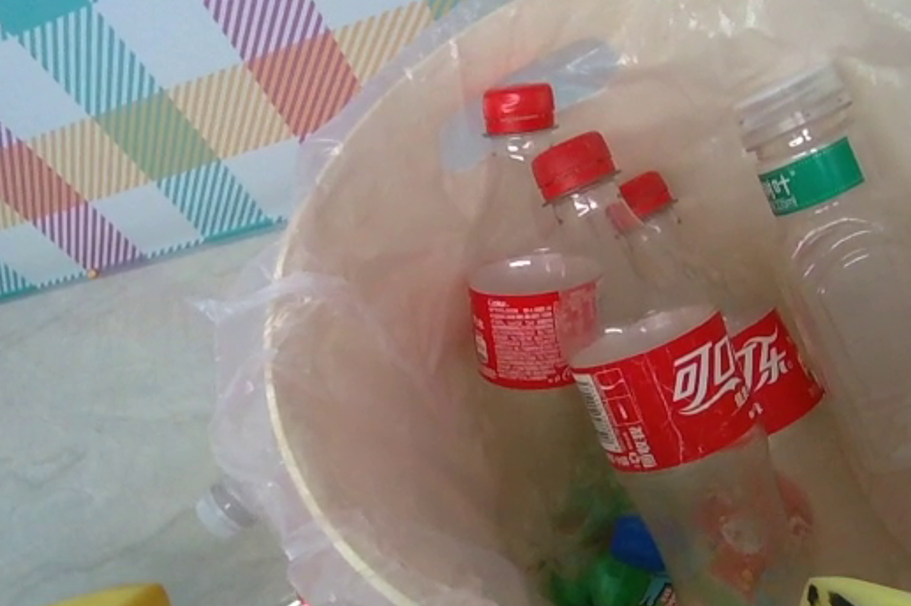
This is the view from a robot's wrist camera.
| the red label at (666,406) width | 5.8 centimetres |
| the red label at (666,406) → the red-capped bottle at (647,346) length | 2.3 centimetres |
